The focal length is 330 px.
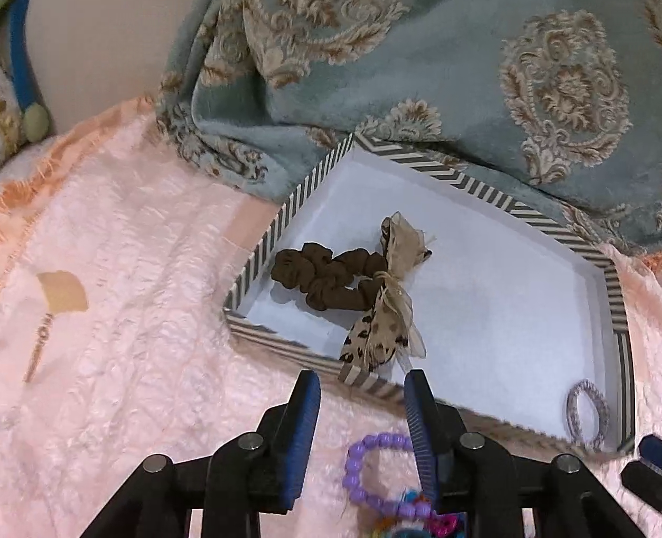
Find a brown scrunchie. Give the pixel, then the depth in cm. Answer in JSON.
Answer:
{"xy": [328, 274], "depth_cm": 22.2}

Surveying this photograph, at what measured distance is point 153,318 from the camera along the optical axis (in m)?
0.196

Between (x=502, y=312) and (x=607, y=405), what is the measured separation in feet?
0.468

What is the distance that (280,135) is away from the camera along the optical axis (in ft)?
1.051

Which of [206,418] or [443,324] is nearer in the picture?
[206,418]

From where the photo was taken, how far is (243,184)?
30.1 cm

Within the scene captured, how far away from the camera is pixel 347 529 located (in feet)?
0.447

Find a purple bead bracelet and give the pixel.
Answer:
(374, 470)

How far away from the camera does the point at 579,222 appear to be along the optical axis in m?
0.314

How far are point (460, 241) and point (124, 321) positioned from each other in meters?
0.293

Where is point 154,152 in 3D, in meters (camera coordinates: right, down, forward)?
(-0.209, -0.139, 0.323)

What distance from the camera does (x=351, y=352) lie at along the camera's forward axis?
201 millimetres

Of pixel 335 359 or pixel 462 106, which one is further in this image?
pixel 462 106

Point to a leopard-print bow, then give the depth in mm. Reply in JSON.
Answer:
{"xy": [383, 322], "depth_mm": 192}

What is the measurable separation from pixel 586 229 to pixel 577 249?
0.055 m

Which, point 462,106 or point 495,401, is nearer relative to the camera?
point 495,401

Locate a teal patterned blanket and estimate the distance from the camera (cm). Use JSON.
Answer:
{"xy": [468, 62], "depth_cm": 27.7}

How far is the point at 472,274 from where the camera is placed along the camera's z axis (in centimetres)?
26.6

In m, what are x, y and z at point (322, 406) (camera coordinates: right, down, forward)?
(-0.007, 0.083, 0.184)

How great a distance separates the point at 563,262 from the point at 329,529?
34.4cm

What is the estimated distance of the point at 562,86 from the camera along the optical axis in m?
0.266

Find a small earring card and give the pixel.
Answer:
[61,289]

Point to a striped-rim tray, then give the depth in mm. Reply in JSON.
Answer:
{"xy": [290, 206], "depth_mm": 243}
